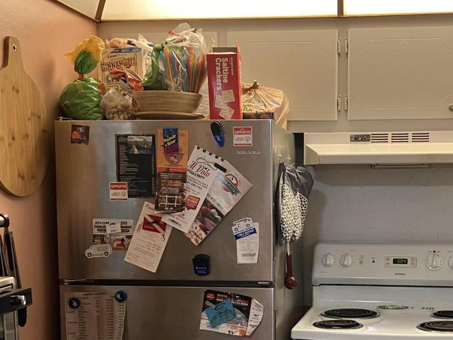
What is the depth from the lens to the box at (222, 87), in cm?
263.8
